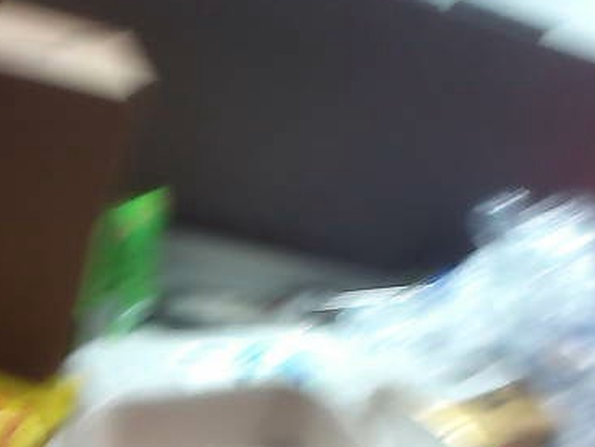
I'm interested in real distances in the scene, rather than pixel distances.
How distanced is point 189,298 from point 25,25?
0.29m

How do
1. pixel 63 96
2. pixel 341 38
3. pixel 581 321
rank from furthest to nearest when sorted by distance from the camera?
pixel 341 38 → pixel 581 321 → pixel 63 96

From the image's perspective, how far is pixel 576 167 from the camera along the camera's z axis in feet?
2.56

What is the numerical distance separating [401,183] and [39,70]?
435 mm

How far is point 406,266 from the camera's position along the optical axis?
0.81m

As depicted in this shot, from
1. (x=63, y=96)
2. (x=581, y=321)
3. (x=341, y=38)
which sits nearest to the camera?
(x=63, y=96)

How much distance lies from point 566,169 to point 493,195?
8.5cm

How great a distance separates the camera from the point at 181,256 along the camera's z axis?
754mm

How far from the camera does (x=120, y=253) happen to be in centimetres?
58.3

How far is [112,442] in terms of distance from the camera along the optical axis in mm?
457

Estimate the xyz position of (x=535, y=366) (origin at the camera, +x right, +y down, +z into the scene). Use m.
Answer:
(0.197, 0.119, 0.596)

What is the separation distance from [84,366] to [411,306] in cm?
26.2

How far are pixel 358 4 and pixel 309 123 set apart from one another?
126 millimetres

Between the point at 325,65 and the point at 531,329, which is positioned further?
the point at 325,65

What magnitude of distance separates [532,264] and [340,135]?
9.62 inches

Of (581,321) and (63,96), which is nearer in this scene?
(63,96)

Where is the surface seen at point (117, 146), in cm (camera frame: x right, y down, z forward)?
(-10.6, -4.5, 44.4)

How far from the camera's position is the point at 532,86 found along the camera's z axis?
74.5 cm

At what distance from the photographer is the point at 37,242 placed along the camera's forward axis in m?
0.46

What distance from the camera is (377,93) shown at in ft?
2.41

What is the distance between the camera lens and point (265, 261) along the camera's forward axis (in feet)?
2.56

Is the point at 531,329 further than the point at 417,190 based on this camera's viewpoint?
No

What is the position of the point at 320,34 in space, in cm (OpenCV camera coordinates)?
(2.3, -18.3, 71.1)
